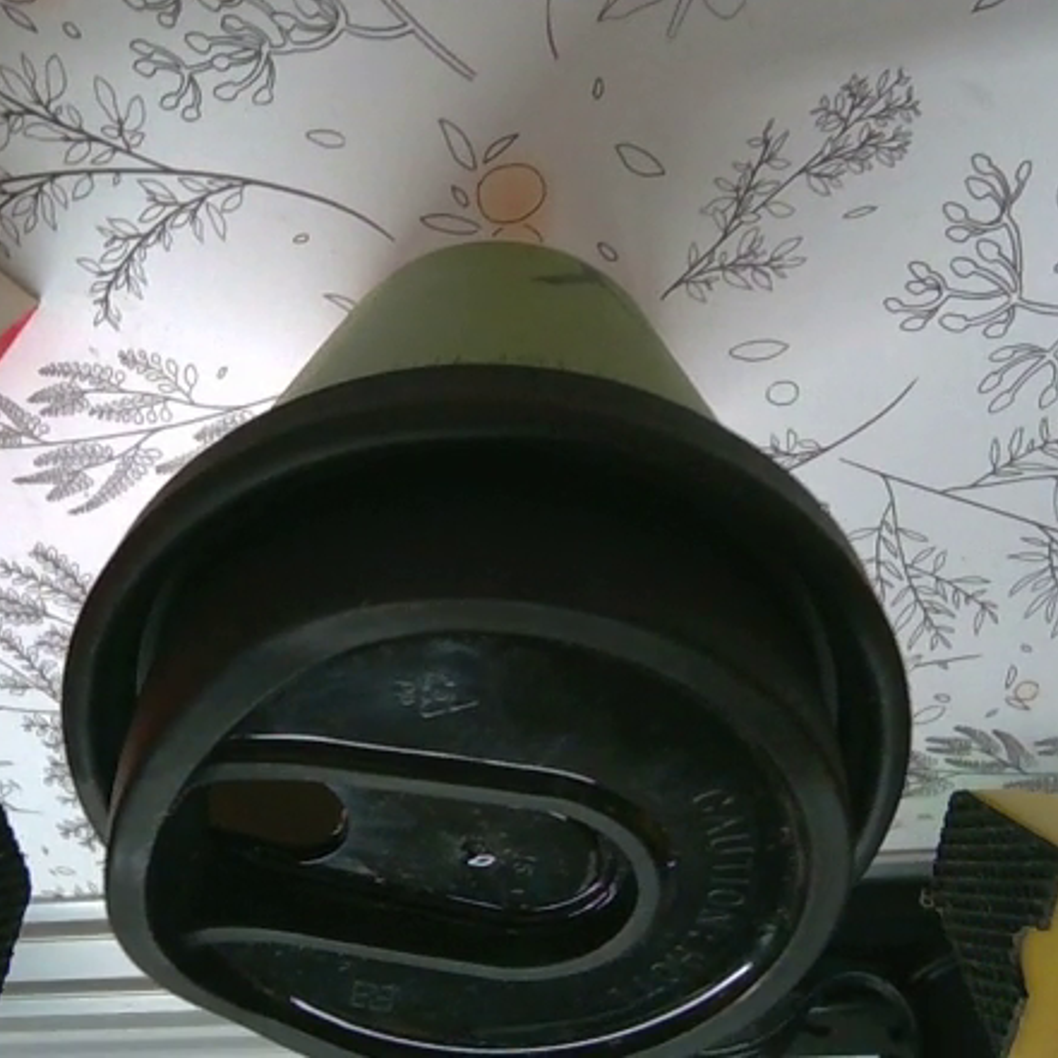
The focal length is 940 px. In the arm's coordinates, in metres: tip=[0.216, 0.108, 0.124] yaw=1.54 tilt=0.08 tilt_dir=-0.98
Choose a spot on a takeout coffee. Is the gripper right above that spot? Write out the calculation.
Takeout coffee: pixel (488, 701)
Spot straight below the gripper: (481, 838)
Gap right in the picture ≈ 0.001 m
Gap up in the picture ≈ 0.021 m
Picture right, in the arm's axes = (cos(yaw), sin(yaw)) = (cos(1.54), sin(1.54)) = (0.031, 1.000)
Picture up, in the arm's axes = (-sin(yaw), cos(yaw)) = (-1.000, 0.031)
Move = gap right * picture right + gap up * picture up = 0.001 * (0.031, 1.000) + 0.021 * (-1.000, 0.031) = (-0.021, 0.002) m
Target = tip + move = (0.216, 0.108) + (-0.021, 0.002) = (0.195, 0.110) m
Distance to move = sqrt((-0.021)^2 + 0.002^2) = 0.021 m
Lined up (within 0.02 m)? 0.021 >= 0.02, so no
